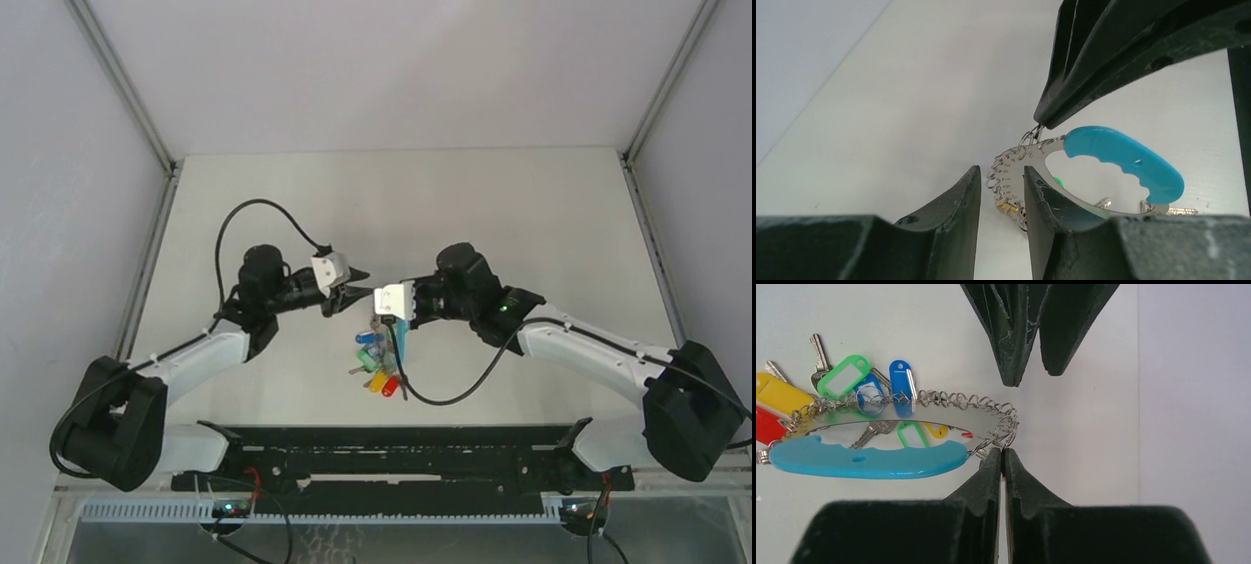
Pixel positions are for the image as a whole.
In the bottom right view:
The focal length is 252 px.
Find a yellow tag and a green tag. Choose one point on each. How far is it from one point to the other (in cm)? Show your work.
Yellow tag: pixel (776, 395), depth ≈ 20.0 cm
Green tag: pixel (843, 378), depth ≈ 22.6 cm
Offset in the image plane ≈ 4.1 cm
Depth offset = 22.6 − 20.0 = 2.6 cm
Total distance = √(offset in the image plane² + depth offset²) = √(4.1² + 2.6²) = 4.9 cm
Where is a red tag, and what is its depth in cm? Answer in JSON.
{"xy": [765, 427], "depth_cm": 19.5}
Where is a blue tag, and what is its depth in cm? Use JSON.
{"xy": [899, 383], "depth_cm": 25.7}
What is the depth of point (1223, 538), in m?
0.456
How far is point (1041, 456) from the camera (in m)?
0.387
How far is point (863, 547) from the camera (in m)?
0.030
